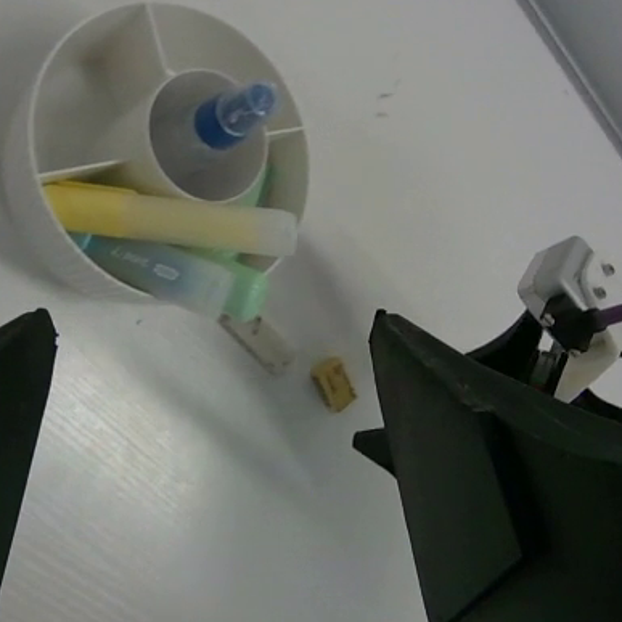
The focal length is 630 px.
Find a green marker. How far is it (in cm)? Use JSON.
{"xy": [246, 290], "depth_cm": 27.5}
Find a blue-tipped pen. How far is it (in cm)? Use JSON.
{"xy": [233, 113], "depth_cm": 25.2}
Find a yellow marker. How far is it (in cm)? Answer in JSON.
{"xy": [169, 220], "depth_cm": 26.8}
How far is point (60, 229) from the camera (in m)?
0.263
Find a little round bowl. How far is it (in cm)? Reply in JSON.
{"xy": [28, 153], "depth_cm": 26.1}
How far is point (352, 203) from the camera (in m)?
0.469
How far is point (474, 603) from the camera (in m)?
0.089
